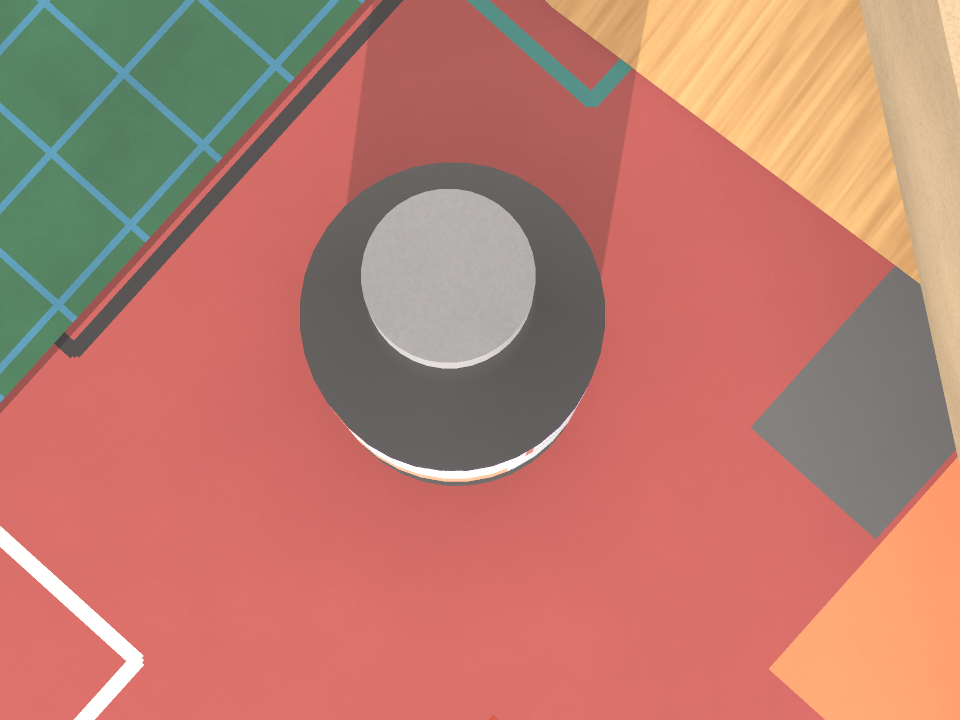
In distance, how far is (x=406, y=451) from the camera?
74.2cm

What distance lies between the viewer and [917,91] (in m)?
0.824

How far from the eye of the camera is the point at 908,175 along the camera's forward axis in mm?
867

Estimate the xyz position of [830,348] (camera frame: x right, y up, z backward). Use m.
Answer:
(0.081, 0.003, -0.885)

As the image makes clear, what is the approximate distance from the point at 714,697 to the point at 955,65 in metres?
0.182

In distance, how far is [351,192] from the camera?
2.912ft

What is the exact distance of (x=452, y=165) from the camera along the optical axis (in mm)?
747

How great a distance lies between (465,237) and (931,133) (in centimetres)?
19.1

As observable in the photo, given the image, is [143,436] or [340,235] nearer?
[340,235]

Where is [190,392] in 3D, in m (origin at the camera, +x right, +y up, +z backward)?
(-0.067, -0.008, -0.885)

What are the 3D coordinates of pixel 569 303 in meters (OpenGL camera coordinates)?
(0.017, 0.011, -0.727)

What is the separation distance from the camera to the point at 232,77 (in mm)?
1759

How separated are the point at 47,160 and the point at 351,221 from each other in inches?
40.81

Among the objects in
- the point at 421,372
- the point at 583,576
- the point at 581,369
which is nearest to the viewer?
the point at 421,372

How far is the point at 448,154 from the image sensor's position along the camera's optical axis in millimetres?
888

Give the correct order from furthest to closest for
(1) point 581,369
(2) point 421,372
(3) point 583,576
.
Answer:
(3) point 583,576 > (1) point 581,369 > (2) point 421,372

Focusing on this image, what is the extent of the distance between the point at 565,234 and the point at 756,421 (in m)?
0.158

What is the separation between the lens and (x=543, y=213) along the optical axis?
2.417 feet

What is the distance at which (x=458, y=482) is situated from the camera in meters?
0.856

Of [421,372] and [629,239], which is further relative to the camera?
[629,239]

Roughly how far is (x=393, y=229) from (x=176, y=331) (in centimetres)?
23.8

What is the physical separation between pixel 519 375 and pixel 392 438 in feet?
0.116
